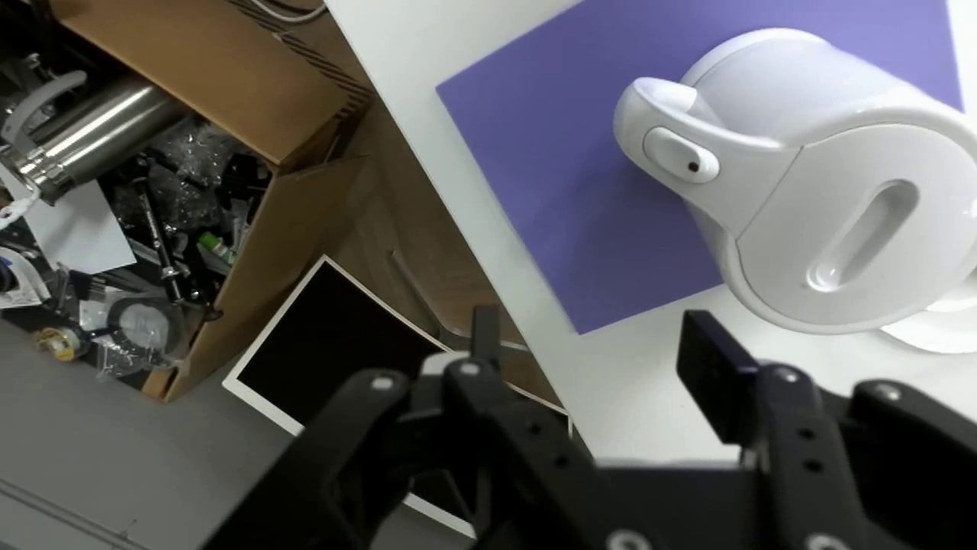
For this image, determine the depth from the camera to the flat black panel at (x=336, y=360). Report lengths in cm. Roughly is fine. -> 112 centimeters
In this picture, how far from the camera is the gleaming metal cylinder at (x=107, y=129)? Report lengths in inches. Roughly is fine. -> 29 inches
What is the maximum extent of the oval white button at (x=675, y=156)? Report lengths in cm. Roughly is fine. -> 4 centimeters
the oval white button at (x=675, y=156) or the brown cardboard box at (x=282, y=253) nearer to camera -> the oval white button
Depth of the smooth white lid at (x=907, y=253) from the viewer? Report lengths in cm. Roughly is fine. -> 26 centimeters
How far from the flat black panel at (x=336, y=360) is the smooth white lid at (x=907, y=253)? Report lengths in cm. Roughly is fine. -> 100 centimeters
